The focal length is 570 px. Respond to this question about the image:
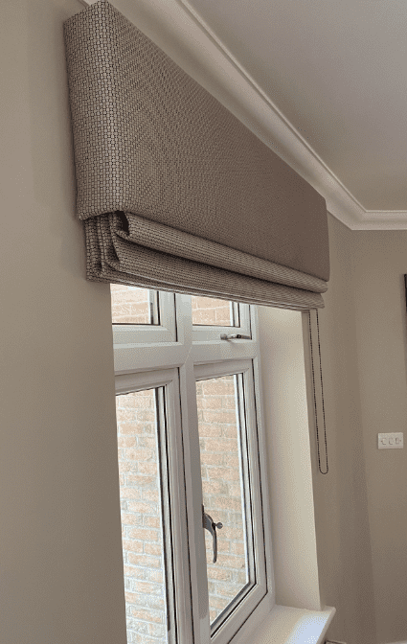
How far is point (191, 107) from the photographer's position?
1.25 m

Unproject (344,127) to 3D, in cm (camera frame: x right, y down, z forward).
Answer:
(51, -71, 208)

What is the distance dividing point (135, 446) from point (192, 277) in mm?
520

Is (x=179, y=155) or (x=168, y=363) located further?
(x=168, y=363)

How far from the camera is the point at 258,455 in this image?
2.30 metres

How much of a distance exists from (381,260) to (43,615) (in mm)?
3148

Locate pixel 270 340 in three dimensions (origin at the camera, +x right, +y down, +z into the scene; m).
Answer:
(0.28, 0.08, 2.41)

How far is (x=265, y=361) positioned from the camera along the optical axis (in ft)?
7.95

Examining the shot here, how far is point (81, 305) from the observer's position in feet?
3.27

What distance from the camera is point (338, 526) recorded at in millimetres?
2744

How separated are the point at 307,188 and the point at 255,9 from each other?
88 centimetres

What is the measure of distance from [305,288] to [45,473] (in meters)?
1.38

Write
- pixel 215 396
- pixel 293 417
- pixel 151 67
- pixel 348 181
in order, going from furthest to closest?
pixel 348 181 → pixel 293 417 → pixel 215 396 → pixel 151 67

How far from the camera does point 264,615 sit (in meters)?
2.20

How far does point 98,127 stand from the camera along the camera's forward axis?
962 millimetres

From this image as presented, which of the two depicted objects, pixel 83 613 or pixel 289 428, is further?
pixel 289 428

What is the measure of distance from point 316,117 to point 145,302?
0.94 m

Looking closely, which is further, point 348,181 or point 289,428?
point 348,181

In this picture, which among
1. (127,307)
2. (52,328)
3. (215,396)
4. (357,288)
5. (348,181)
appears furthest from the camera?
(357,288)

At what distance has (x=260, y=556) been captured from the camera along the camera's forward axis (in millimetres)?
2250

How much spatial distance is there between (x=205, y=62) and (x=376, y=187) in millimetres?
1716

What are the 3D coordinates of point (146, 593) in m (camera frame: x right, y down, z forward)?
(-0.15, 0.72, 1.52)

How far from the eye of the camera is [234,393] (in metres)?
2.17
